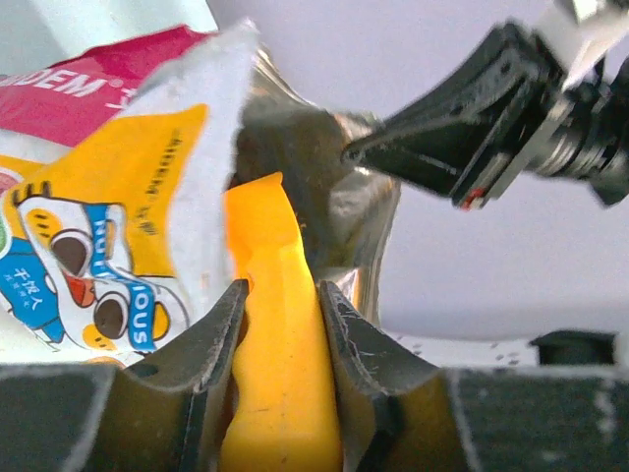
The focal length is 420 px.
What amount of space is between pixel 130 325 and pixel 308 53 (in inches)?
23.31

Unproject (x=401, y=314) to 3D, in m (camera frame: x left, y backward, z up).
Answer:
(-0.184, -0.910, -0.167)

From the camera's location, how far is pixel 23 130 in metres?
0.232

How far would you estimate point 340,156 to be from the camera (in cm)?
28.4

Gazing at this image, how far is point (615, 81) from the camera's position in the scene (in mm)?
272

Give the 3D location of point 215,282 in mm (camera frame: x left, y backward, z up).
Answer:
(41, -173, -19)

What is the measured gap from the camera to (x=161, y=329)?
211mm

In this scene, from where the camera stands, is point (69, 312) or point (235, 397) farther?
point (69, 312)

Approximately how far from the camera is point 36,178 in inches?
8.34

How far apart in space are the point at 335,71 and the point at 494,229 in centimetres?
37.9

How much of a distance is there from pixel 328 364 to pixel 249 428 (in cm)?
2.6

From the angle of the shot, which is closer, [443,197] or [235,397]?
[235,397]

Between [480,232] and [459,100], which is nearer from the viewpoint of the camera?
[459,100]

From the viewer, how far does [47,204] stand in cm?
21.0

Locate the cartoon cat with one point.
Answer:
(85,261)

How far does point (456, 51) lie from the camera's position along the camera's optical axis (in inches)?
24.31

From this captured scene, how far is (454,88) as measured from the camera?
0.856 feet

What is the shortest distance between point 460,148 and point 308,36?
0.491m
